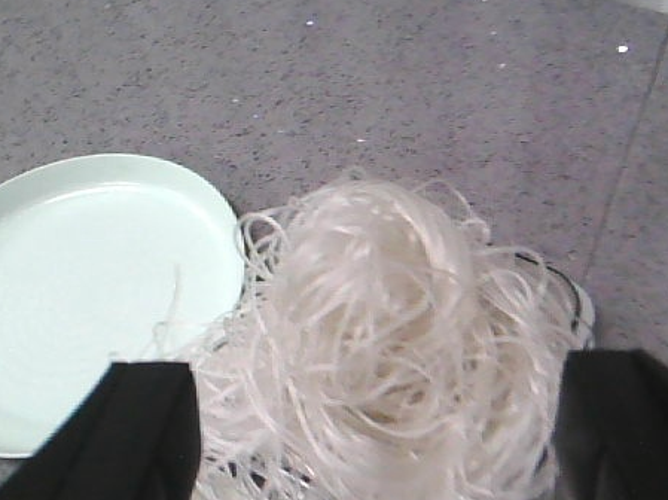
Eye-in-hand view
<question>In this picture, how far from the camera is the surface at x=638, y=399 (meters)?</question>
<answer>~0.091 m</answer>
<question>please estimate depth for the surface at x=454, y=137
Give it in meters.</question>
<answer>~0.464 m</answer>
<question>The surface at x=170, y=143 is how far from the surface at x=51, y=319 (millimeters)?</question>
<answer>~139 mm</answer>
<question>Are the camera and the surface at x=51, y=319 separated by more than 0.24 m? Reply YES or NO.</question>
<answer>YES</answer>
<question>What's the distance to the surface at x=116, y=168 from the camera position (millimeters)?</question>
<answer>~448 mm</answer>
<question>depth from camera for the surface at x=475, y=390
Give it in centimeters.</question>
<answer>~27.9 cm</answer>
